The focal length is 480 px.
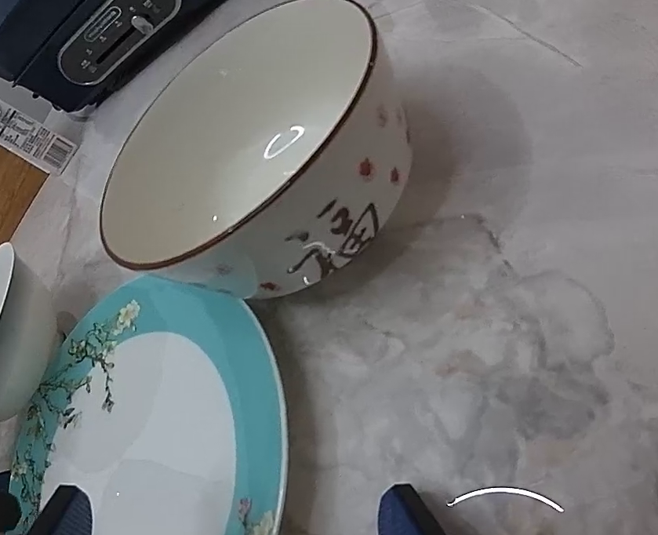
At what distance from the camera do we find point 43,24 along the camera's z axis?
37.2 cm

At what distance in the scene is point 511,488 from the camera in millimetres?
107

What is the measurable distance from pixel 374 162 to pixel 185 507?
0.128 metres

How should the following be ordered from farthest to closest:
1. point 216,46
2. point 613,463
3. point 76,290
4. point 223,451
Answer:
1. point 76,290
2. point 216,46
3. point 223,451
4. point 613,463

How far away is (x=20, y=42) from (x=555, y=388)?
521mm

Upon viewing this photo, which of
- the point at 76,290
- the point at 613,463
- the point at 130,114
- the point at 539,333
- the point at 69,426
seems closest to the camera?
the point at 613,463

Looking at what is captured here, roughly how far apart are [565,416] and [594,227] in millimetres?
57

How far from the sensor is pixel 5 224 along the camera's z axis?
1.528 ft

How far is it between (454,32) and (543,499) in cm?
19.7

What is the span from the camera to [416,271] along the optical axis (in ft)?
0.510

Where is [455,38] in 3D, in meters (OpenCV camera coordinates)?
(0.063, -0.109, 0.204)

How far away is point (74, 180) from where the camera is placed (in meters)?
0.407

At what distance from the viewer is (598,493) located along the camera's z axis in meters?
0.095

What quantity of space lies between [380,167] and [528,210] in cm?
5.4

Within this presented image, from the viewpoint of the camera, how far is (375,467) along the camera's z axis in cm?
12.9

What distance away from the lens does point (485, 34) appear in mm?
196

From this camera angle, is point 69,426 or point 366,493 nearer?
point 366,493

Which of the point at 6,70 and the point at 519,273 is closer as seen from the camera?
the point at 519,273

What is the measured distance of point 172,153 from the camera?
0.603ft

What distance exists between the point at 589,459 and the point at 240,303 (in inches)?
4.75

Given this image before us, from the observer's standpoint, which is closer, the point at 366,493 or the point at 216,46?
the point at 366,493

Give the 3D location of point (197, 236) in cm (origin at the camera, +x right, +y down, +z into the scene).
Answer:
(-4.9, -1.2, 17.6)

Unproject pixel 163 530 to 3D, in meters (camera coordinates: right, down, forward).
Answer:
(-0.058, 0.094, 0.147)
